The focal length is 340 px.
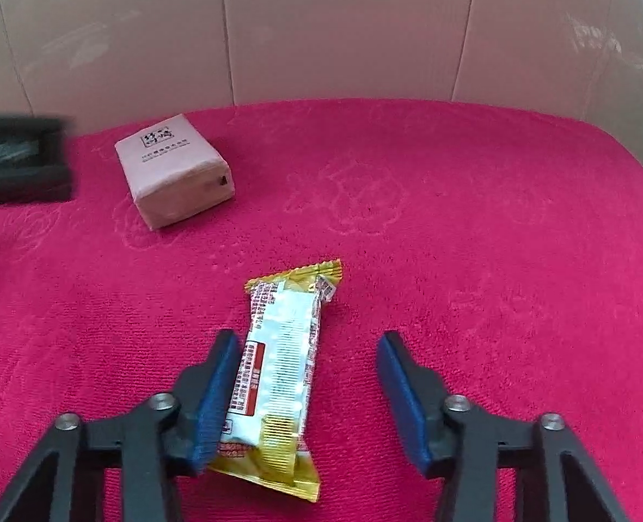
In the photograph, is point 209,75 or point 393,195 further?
point 209,75

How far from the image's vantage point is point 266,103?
246mm

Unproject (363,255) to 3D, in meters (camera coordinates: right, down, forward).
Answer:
(0.019, -0.003, 0.155)

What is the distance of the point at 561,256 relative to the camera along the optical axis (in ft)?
0.522

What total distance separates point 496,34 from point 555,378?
271 mm

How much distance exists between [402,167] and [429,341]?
11.3cm

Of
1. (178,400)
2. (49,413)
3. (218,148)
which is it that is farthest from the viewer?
(218,148)

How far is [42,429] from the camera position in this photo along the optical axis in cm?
9.2

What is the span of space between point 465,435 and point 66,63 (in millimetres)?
320

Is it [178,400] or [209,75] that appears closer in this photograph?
[178,400]

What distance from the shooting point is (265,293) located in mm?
110

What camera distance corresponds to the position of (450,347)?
0.128 m

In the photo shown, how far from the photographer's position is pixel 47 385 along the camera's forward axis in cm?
10.4

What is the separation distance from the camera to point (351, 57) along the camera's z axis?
227mm

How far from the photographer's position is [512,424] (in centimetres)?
7.0

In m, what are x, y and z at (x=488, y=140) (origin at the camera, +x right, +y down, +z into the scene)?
(0.130, -0.092, 0.227)

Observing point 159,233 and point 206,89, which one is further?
point 206,89

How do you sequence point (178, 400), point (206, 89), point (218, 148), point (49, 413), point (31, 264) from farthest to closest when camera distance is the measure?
point (206, 89) > point (218, 148) > point (31, 264) > point (49, 413) > point (178, 400)

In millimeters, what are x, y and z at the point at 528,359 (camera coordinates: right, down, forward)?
(91, 44, 123)

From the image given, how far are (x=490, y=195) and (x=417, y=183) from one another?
4.8cm

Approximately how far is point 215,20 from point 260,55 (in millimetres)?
45

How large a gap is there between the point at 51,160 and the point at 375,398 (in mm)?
129

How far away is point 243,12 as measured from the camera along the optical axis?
186 millimetres
